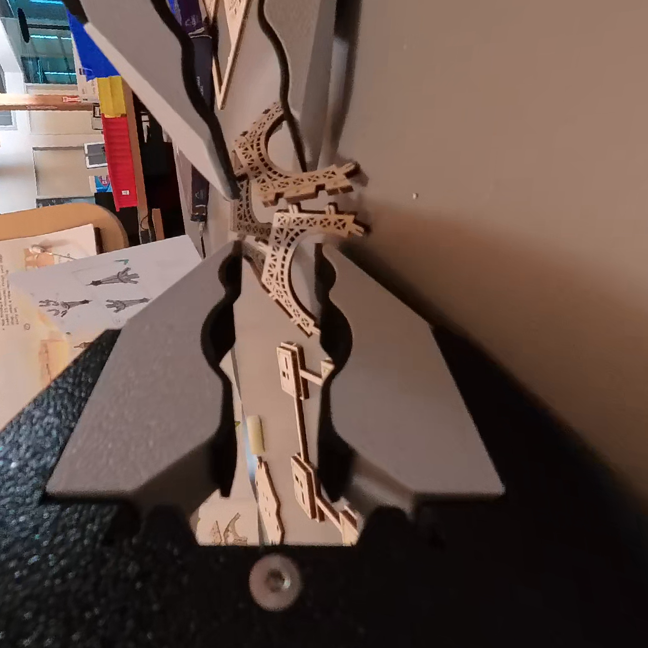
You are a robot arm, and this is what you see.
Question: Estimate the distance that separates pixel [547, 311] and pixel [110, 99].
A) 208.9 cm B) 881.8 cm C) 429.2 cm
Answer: A) 208.9 cm

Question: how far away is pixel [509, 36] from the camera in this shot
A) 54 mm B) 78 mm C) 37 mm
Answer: B) 78 mm

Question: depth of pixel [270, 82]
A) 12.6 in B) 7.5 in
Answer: B) 7.5 in

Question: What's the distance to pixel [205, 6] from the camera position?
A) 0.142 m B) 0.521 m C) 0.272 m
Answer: C) 0.272 m

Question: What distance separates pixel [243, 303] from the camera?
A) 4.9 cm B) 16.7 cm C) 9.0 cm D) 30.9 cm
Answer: D) 30.9 cm

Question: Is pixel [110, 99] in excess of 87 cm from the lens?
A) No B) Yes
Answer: B) Yes

